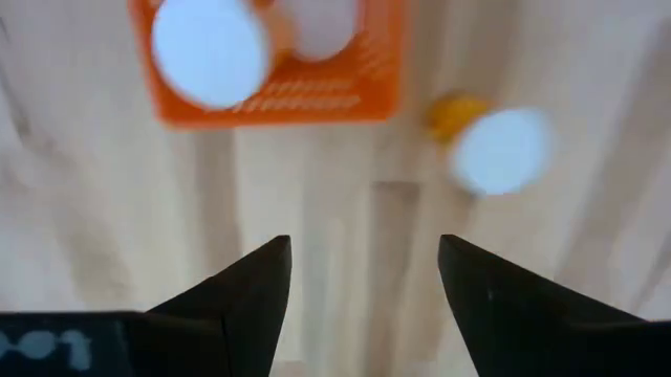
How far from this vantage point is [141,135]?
0.693 ft

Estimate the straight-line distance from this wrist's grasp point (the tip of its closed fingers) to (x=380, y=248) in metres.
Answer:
0.160

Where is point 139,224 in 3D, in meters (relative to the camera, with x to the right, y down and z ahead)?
(-0.141, 0.024, 0.239)

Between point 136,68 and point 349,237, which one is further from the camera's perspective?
point 349,237

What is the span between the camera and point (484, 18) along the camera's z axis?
197 mm

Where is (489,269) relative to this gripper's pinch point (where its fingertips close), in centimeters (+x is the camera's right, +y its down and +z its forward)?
(2.5, -0.1, -3.1)

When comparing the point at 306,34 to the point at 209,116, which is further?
the point at 306,34

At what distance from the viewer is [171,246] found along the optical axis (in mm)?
250

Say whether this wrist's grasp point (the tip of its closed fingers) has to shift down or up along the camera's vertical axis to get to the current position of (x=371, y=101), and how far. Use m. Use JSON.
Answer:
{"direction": "up", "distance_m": 0.063}

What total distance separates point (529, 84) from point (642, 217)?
164mm

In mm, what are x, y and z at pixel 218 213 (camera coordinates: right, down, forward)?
(-85, 15, 240)

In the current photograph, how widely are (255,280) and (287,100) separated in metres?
0.108

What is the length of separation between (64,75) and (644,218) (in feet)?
1.394

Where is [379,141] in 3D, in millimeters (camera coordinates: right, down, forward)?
(27, -33, 227)

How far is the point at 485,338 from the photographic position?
0.078 m

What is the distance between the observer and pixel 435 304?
29.9 centimetres

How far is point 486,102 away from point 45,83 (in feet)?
0.875

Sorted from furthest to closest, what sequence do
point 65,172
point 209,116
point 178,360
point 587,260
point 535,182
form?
point 587,260, point 535,182, point 65,172, point 209,116, point 178,360

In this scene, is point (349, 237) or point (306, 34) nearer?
point (306, 34)

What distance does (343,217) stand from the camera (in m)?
0.251

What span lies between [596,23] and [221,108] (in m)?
0.224

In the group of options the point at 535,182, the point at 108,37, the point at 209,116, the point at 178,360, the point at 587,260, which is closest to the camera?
the point at 178,360

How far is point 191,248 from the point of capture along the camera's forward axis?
25.2 cm

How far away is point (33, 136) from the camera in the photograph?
0.206 m

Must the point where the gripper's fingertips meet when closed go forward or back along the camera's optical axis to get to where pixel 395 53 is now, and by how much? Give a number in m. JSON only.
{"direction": "forward", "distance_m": 0.046}

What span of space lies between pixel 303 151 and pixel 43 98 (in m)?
0.155

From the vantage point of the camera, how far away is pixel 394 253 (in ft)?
0.886
